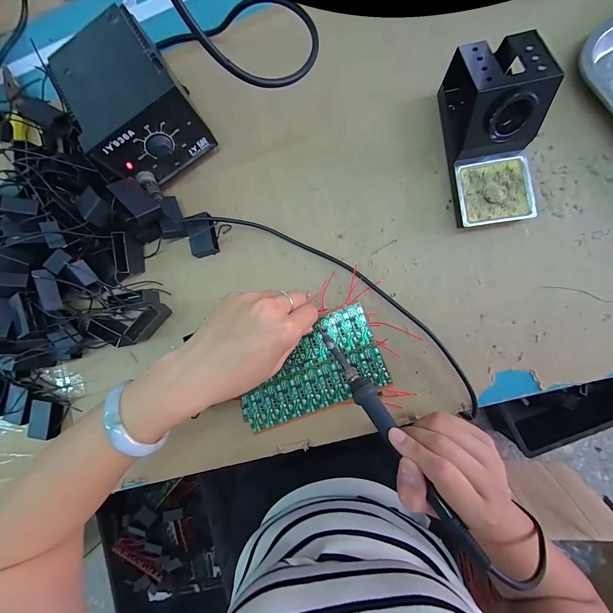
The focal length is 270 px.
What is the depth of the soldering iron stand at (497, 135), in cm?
26.5
